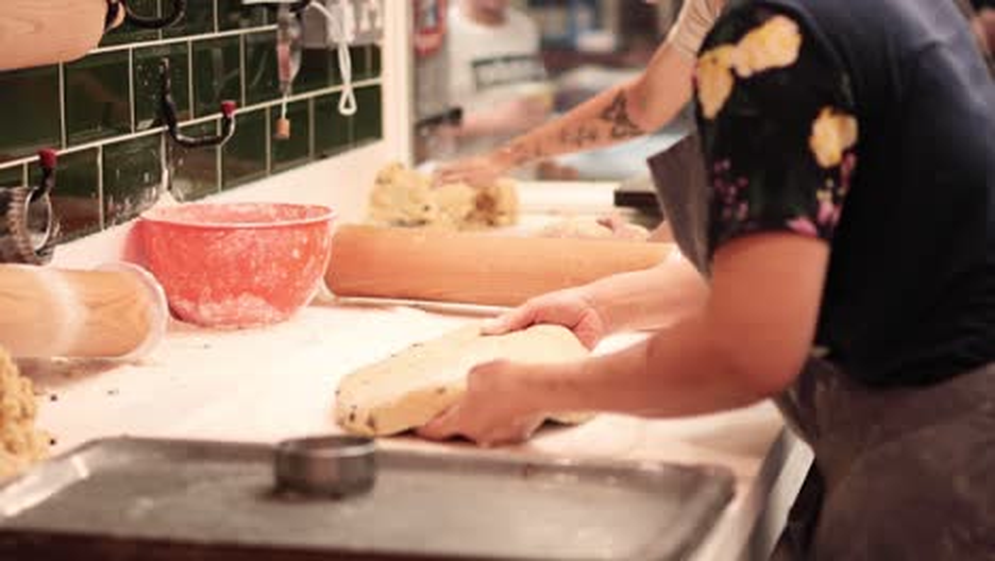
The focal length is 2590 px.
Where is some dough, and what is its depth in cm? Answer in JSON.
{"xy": [441, 377], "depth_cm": 261.1}
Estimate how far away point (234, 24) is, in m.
3.35
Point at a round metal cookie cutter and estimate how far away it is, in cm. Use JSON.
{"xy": [326, 466], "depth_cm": 226.5}
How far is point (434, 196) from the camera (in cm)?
369.4
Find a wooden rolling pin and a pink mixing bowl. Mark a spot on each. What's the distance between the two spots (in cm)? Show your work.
Wooden rolling pin: at (475, 264), depth ≈ 318.0 cm
Pink mixing bowl: at (237, 260), depth ≈ 298.2 cm
Difference across the image ≈ 27.2 cm
Depth difference = 318.0 − 298.2 = 19.8 cm
Straight-line distance = √(difference across the image² + depth difference²) = √(27.2² + 19.8²) = 33.6 cm
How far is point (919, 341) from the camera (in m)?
2.40
